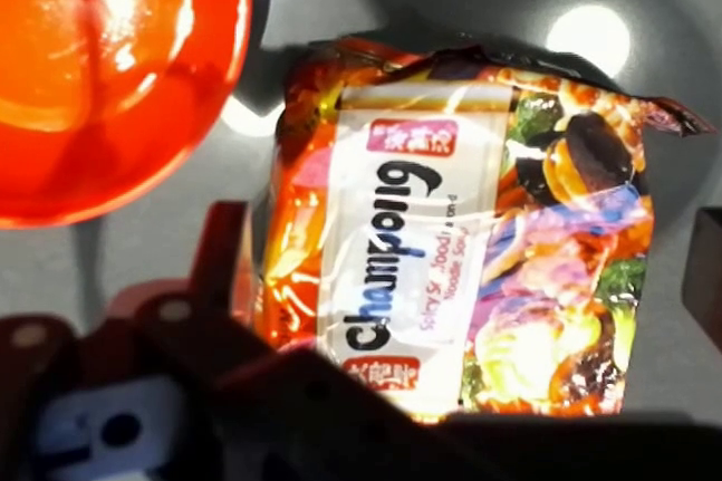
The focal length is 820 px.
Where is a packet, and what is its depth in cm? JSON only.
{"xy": [462, 229], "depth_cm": 26.5}
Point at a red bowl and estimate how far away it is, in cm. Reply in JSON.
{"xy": [6, 67], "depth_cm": 28.5}
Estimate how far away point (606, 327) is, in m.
0.287
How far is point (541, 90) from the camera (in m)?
0.252
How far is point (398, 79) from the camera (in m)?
0.254
